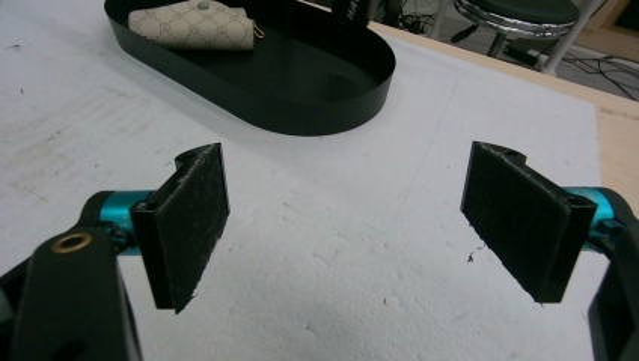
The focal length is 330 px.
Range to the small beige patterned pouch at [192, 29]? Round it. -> 0.29 meters.
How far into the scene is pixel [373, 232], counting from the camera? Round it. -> 0.19 meters.
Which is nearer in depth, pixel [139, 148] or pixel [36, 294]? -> Pixel [36, 294].
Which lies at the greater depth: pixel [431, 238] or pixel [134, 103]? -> Pixel [134, 103].
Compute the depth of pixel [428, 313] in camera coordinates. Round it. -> 0.16 meters.
